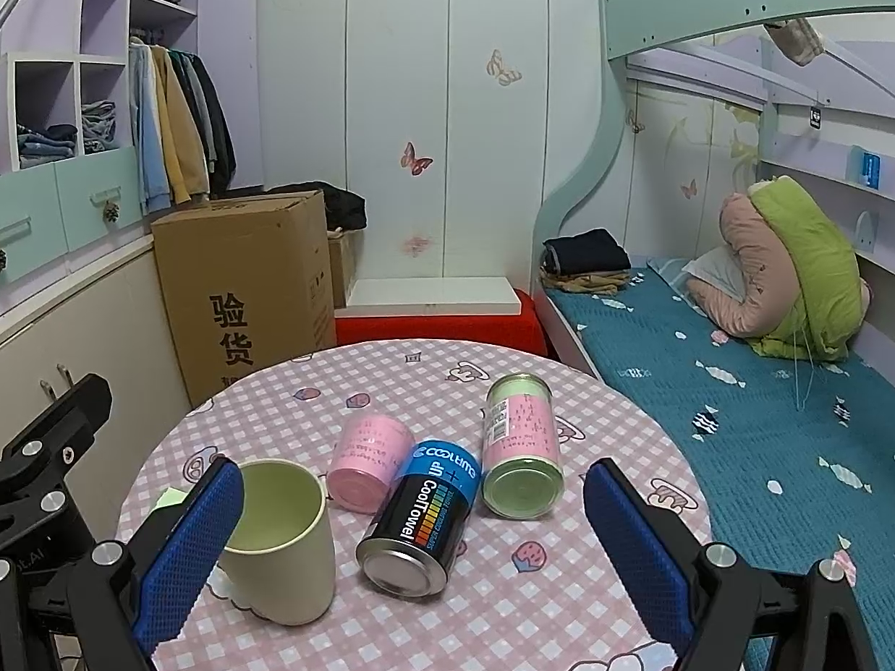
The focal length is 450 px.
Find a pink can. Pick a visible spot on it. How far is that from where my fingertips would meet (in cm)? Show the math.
Where the fingertips would meet: at (413, 462), depth ≈ 12.9 cm
Pink can: at (372, 449), depth ≈ 35.9 cm
Ahead = object depth - fingertip depth = 35.9 - 12.9 = 23.0 cm
Right of the fingertips ≈ -3.2 cm
Down from the fingertips ≈ 5.4 cm
Total distance = sqrt(ahead^2 + right^2 + down^2) = sqrt(23.0^2 + (-3.2)^2 + 5.4^2) = 23.8 cm
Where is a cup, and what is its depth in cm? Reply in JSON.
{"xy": [279, 566], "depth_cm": 21.7}
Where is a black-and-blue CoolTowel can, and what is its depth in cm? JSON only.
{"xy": [408, 550], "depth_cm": 26.1}
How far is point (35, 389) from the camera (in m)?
0.671
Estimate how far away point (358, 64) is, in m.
1.497
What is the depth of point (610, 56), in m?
1.382
